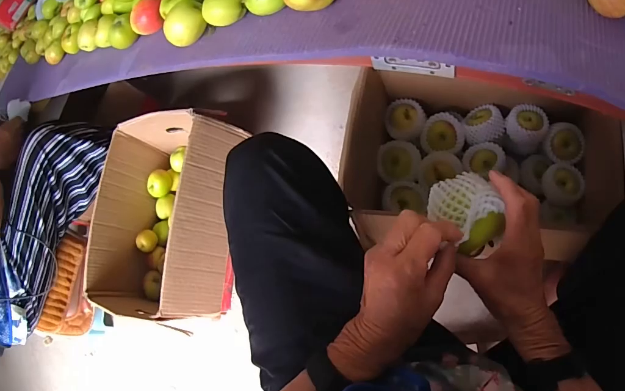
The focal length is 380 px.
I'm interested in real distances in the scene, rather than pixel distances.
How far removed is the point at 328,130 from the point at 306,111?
0.090 m

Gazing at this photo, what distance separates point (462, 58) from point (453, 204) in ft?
0.512

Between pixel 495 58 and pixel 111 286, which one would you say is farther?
pixel 111 286

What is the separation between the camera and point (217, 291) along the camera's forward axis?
72.6cm

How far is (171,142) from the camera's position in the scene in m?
0.896

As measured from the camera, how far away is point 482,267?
303 millimetres

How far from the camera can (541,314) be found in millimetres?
275

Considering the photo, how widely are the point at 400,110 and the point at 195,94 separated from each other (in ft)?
2.152

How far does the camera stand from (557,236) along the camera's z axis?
0.555 m

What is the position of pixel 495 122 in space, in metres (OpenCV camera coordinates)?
(0.322, -0.145, 0.622)

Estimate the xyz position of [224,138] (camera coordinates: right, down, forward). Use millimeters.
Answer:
(-184, -120, 756)

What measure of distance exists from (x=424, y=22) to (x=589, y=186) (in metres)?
0.425

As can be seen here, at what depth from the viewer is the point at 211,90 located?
1050 millimetres

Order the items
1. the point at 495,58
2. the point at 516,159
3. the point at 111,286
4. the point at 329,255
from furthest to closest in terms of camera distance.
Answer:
the point at 111,286
the point at 516,159
the point at 329,255
the point at 495,58

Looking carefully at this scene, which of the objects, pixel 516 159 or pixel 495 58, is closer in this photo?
pixel 495 58

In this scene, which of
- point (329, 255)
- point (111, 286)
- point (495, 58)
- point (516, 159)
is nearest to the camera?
point (495, 58)

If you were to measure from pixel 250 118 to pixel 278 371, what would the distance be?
72.8 cm

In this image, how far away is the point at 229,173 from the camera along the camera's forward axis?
17.78 inches

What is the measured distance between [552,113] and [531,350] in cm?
53.0

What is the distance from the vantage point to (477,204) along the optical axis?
0.995 feet

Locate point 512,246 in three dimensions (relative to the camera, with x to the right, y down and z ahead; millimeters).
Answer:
(168, 40, 283)

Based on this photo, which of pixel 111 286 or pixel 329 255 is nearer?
pixel 329 255

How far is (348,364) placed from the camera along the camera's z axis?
287 mm
